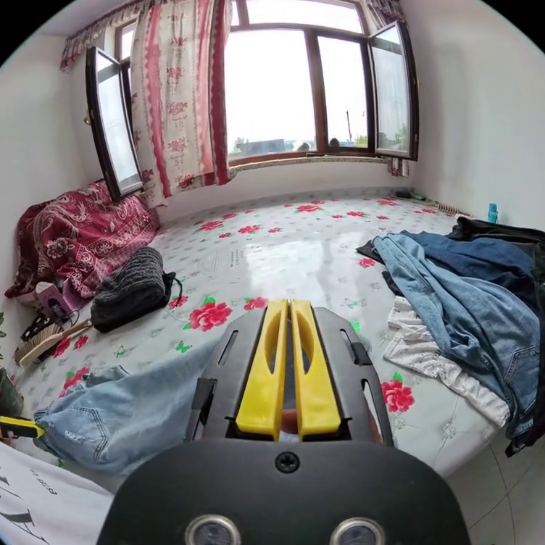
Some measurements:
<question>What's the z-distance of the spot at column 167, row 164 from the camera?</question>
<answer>Approx. 5.1 feet</answer>
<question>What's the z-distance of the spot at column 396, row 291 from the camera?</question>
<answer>Approx. 2.0 feet</answer>
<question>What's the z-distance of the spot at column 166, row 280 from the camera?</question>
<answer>Approx. 2.9 feet</answer>
